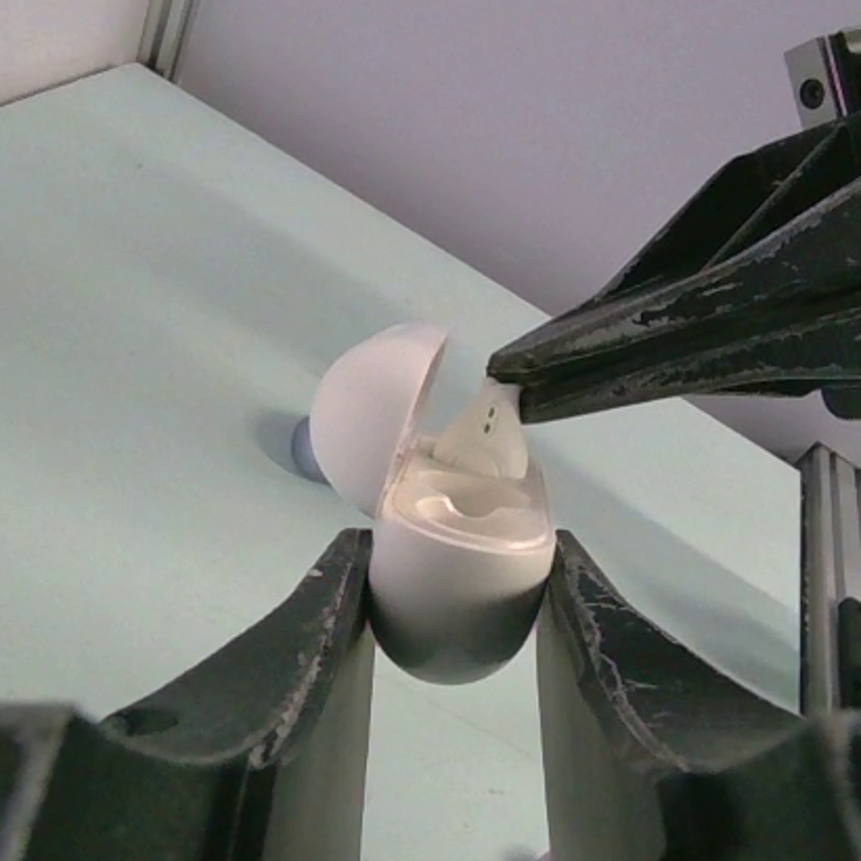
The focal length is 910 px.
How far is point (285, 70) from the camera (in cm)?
82.6
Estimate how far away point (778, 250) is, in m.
0.135
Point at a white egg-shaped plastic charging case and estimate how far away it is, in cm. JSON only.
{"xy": [457, 505], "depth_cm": 12.0}
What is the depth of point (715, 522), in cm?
71.0
